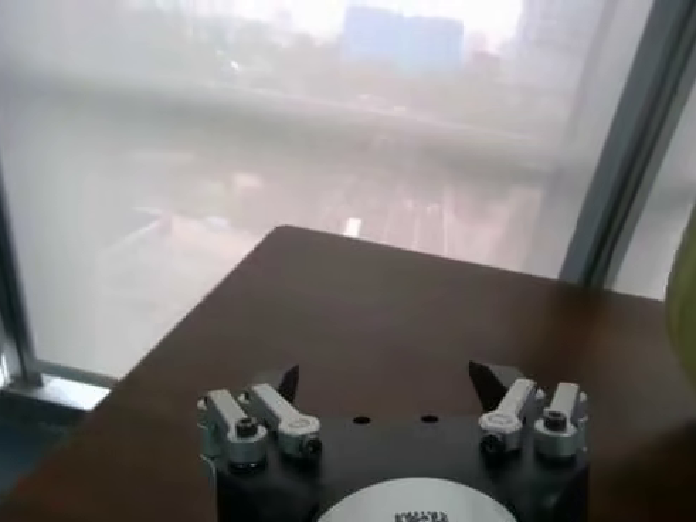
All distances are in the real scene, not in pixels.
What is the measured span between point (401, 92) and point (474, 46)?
136 millimetres

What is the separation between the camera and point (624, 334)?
55.9cm

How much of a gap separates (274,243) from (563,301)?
0.41 metres

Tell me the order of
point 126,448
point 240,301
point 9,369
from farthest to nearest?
point 9,369, point 240,301, point 126,448

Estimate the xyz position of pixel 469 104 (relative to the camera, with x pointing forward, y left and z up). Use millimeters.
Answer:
(776, -206, 263)

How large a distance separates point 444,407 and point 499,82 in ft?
1.86

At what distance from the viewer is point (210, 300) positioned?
532 mm

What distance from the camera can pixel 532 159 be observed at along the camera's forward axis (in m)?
0.79

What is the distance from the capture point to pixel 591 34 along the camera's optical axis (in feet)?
2.29

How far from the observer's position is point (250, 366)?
434 millimetres

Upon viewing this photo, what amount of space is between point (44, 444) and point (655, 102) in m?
1.67

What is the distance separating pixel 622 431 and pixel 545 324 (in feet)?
0.56

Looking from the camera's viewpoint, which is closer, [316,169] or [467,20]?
[467,20]

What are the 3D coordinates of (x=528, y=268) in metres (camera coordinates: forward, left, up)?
(0.867, -0.342, -0.015)

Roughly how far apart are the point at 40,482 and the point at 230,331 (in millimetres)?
206

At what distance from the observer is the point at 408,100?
2.600 feet

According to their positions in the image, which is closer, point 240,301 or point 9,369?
point 240,301

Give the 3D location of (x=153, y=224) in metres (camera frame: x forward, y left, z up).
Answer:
(0.981, 0.400, 0.075)

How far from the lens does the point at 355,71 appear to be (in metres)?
0.79

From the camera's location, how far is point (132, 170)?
946 mm

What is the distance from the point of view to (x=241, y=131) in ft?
2.86

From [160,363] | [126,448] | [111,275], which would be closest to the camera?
[126,448]
